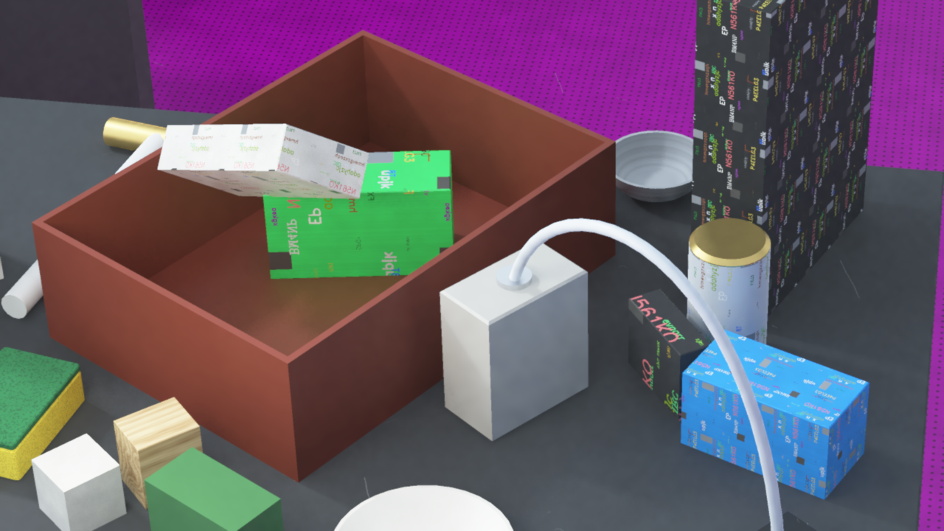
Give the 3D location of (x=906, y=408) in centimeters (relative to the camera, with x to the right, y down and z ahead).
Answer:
(35.4, 11.6, 208.7)

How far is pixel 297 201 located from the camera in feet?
7.231

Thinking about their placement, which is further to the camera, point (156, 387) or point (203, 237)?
point (203, 237)

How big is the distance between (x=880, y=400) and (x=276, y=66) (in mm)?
2105

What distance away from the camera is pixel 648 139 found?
93.53 inches

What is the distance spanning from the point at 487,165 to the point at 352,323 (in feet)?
1.183

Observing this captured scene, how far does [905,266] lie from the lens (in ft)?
7.366

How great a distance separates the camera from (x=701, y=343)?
80.84 inches

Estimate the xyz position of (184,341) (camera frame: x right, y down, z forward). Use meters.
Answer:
(-0.230, 0.061, 2.051)

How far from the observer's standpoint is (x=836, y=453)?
1.987m

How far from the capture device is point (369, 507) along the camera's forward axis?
1978mm

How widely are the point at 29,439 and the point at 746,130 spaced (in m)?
0.627

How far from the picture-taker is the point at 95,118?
2.481 m

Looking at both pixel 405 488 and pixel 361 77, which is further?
pixel 361 77

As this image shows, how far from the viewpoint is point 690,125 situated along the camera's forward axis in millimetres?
3880

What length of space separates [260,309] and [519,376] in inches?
11.06

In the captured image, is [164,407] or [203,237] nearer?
[164,407]
